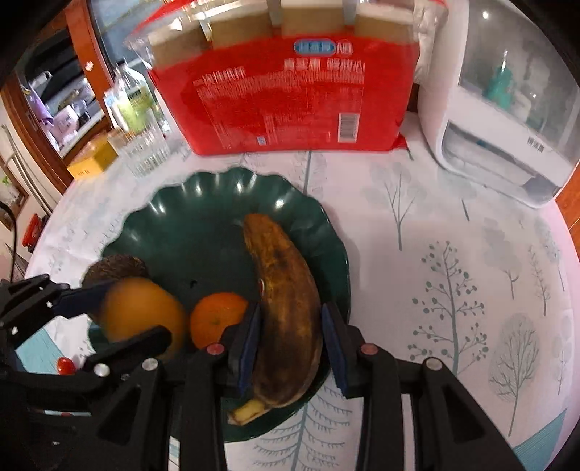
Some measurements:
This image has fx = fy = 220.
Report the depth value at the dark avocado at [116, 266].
About 13.2 centimetres.
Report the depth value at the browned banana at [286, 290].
About 12.2 centimetres.
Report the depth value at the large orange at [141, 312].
About 11.0 centimetres.
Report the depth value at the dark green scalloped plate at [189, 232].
About 19.7 centimetres.
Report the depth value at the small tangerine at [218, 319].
About 12.1 centimetres.
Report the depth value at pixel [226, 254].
About 18.1 centimetres.
